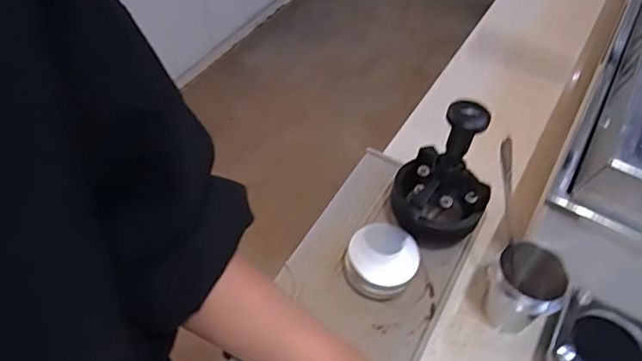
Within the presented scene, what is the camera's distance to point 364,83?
5.973 ft

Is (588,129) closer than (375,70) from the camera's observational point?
Yes

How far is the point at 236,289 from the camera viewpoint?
323mm

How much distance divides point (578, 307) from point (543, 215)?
87mm

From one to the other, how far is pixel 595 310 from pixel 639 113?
16.9 cm

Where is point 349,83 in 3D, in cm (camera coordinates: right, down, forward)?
(9.7, -32.7, 183.0)

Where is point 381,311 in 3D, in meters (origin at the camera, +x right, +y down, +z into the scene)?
(0.053, 0.115, 0.475)

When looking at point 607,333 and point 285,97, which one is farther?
point 285,97

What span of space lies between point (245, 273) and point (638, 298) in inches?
12.74

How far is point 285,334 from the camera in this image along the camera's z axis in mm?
312

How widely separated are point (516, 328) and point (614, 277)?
0.090 meters

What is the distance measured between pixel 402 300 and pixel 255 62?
5.130ft

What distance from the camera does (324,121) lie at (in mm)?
1805

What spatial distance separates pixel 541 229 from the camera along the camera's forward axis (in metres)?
0.446

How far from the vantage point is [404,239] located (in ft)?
1.593

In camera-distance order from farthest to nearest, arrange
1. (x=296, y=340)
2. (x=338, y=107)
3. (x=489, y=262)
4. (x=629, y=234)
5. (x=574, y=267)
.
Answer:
(x=338, y=107) > (x=489, y=262) > (x=574, y=267) > (x=629, y=234) > (x=296, y=340)

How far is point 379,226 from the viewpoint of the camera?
493mm

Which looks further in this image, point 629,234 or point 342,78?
point 342,78

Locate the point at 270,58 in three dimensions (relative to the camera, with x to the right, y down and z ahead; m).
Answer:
(-0.178, -0.433, 1.911)

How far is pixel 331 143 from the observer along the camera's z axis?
5.833 ft

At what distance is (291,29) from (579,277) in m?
1.630

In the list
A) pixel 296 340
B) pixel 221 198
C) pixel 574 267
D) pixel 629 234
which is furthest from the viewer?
pixel 574 267

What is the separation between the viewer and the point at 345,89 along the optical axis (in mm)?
1824
